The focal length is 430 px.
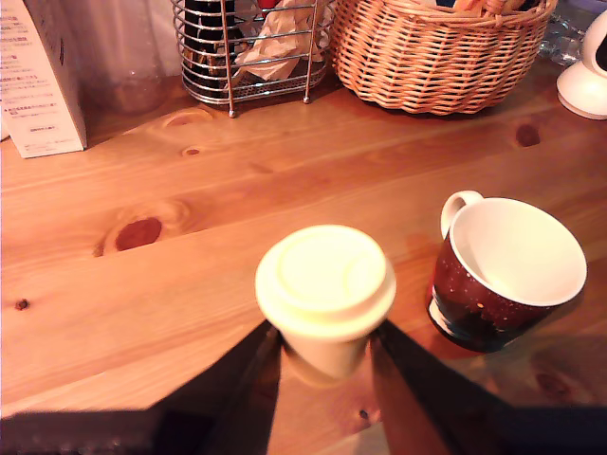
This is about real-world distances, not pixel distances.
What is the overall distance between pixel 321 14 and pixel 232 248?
0.804 ft

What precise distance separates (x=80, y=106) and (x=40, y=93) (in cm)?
6.8

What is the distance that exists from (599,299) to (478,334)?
13.0 centimetres

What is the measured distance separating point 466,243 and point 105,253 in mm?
267

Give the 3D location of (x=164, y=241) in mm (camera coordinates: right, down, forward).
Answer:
(-109, 11, 342)

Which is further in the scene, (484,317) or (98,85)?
(98,85)

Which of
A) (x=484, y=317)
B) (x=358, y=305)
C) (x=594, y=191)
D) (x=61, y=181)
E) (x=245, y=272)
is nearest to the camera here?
(x=358, y=305)

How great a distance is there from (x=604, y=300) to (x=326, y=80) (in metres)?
0.36

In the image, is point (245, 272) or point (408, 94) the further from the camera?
point (408, 94)

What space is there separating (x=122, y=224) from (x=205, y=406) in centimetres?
30.1

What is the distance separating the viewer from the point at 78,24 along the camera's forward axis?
368mm

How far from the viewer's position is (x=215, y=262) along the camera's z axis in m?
0.33

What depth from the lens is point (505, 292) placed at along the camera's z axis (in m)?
0.32

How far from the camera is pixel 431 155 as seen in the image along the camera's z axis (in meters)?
0.43

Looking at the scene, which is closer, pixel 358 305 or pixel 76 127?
pixel 358 305

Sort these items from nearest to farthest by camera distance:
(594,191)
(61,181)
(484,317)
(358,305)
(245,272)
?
(358,305) → (484,317) → (245,272) → (61,181) → (594,191)

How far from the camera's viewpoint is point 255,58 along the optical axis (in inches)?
16.30

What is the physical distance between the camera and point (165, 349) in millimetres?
285

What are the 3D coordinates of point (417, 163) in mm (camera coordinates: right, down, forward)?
(114, -64, 426)

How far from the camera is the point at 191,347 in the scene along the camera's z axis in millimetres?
287

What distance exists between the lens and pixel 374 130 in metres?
0.46

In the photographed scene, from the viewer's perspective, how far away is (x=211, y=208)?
1.210 ft

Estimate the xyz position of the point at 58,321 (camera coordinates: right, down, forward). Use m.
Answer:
(-0.165, 0.064, 0.293)
